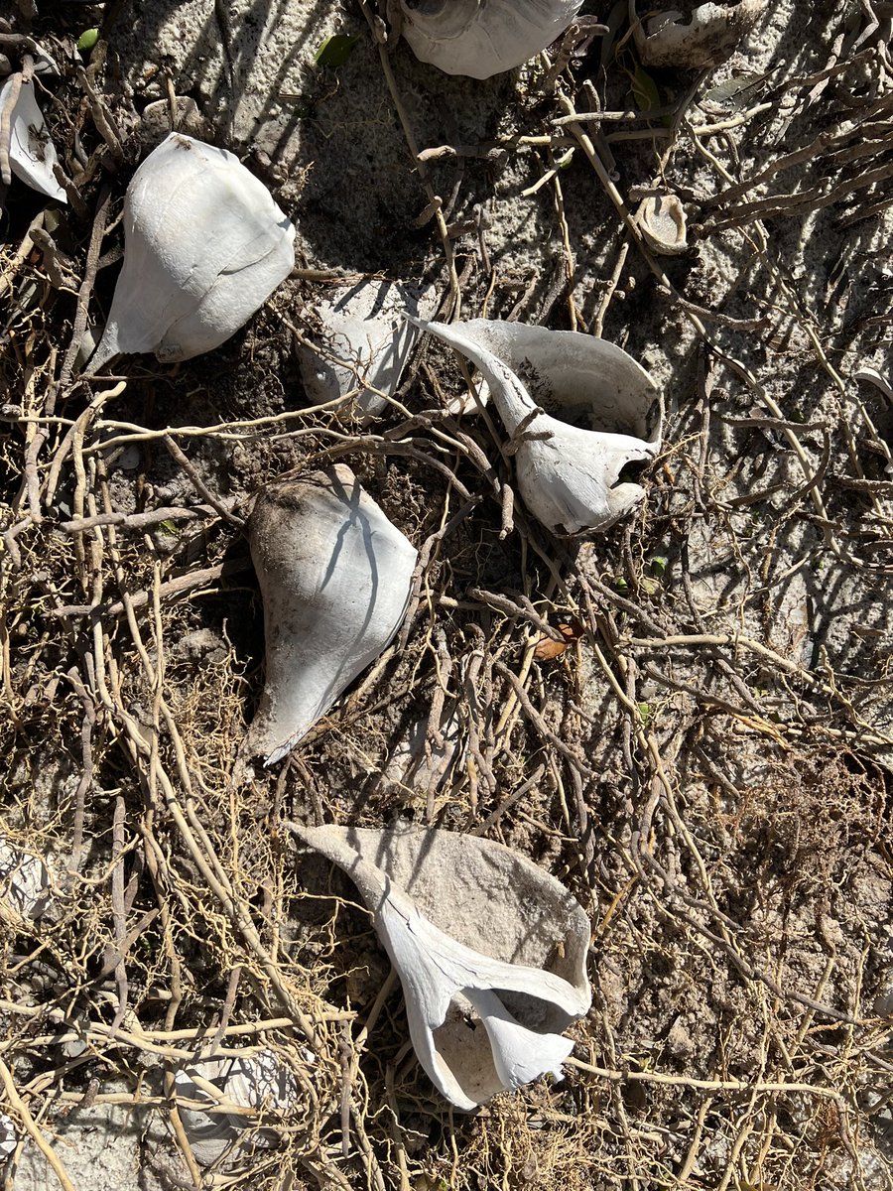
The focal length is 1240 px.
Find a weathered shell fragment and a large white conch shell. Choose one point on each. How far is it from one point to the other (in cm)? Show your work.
Weathered shell fragment: at (321, 596), depth ~ 52.5 cm
Large white conch shell: at (470, 952), depth ~ 54.0 cm
Difference across the image ~ 16.7 cm
Depth difference = 54.0 - 52.5 = 1.5 cm
Straight-line distance = sqrt(difference across the image**2 + depth difference**2) = sqrt(16.7**2 + 1.5**2) = 16.8 cm
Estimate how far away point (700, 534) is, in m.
0.619
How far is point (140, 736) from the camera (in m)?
0.510
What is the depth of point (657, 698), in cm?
60.4
